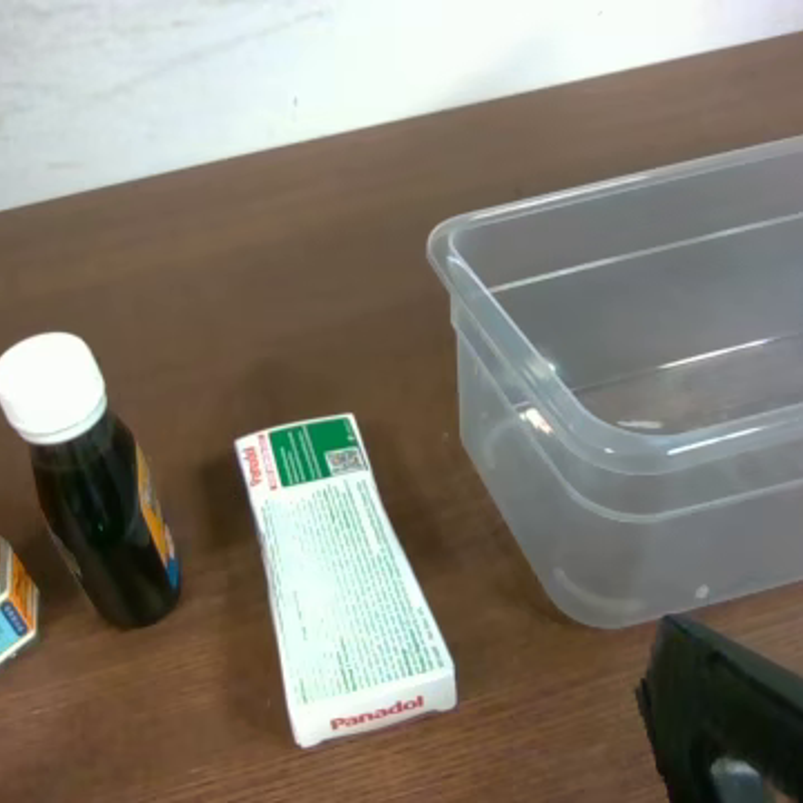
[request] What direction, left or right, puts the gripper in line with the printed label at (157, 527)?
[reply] Left
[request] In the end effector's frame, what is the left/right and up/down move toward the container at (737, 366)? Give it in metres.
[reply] Right 0.201 metres, down 0.059 metres
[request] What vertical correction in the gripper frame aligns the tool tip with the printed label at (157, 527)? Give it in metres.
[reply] Down 0.080 metres
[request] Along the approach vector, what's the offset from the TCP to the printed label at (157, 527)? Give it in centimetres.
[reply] 14.0 centimetres
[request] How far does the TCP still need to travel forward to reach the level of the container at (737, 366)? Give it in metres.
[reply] 0.236 metres
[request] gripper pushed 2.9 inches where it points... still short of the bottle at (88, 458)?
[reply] Yep
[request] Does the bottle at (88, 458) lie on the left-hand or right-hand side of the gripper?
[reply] Left
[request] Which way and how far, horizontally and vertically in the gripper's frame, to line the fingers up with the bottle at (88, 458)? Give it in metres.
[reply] Left 0.064 metres, down 0.040 metres
